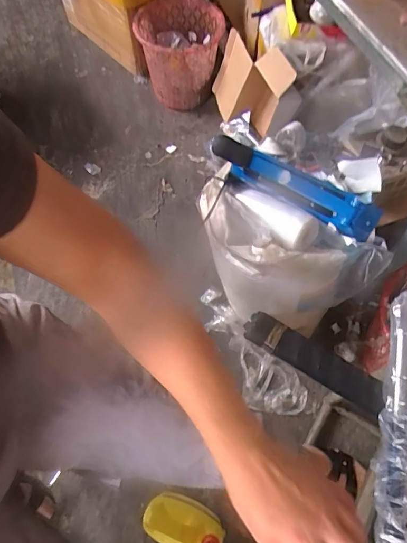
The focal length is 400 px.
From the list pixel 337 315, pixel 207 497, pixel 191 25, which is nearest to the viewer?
pixel 207 497

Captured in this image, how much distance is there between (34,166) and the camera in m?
0.28

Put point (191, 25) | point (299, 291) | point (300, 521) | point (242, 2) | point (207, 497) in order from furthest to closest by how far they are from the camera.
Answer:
point (242, 2) → point (191, 25) → point (207, 497) → point (299, 291) → point (300, 521)

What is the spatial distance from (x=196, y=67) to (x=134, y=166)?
0.36 m

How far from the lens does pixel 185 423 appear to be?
1.591 ft

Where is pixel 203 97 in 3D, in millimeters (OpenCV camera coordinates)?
(0, -582, 1327)

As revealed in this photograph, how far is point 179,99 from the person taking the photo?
1327 millimetres

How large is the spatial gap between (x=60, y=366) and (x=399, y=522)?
398 mm

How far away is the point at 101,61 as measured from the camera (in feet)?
4.89

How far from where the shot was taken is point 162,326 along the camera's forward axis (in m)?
0.35

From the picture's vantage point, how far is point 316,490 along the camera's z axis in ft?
1.15

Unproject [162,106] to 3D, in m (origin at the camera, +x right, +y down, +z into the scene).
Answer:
(-0.141, -0.576, 1.383)

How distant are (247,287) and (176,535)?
0.45 m

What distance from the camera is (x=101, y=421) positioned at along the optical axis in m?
0.45

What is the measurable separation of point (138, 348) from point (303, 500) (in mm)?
193

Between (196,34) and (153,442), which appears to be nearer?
(153,442)

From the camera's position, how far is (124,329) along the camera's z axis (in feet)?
1.22

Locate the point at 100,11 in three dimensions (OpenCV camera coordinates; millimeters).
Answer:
(-345, -868, 1320)

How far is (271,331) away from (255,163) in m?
0.31

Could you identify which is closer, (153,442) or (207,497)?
(153,442)

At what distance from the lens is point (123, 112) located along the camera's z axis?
1.39 m

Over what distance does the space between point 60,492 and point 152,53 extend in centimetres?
122.6
